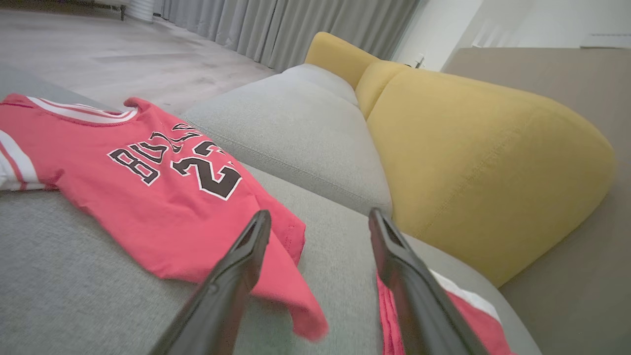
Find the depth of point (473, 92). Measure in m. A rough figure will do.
0.59 meters
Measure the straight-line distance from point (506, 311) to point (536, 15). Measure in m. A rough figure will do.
1.68 meters
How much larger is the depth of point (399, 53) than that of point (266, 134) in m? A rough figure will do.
2.24 meters
